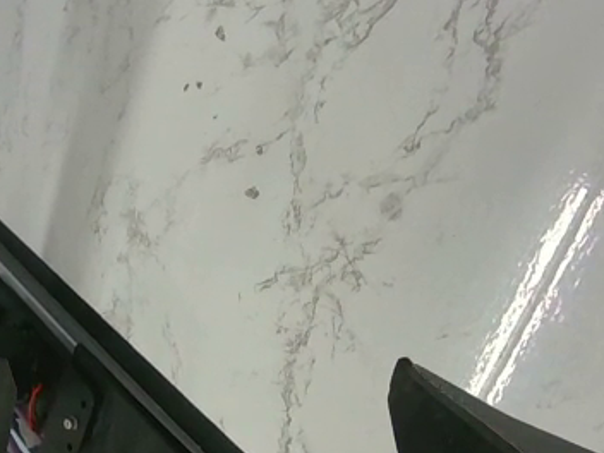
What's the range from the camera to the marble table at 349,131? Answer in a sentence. Judging by eye, the marble table at 349,131 is 14.1 inches from the camera.
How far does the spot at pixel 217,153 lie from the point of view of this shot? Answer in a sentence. Along the camera's viewing axis, the spot at pixel 217,153 is 16.4 inches out.
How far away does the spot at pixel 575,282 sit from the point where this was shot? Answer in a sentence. From where the picture was taken, the spot at pixel 575,282 is about 11.3 inches away.
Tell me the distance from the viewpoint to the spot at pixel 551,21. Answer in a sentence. The spot at pixel 551,21 sits 11.8 inches from the camera.
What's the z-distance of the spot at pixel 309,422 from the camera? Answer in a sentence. The spot at pixel 309,422 has a depth from the camera of 14.2 inches.
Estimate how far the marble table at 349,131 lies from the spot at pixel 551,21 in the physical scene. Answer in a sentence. The 3D distance between the spot at pixel 551,21 and the marble table at 349,131 comes to 4.1 inches.
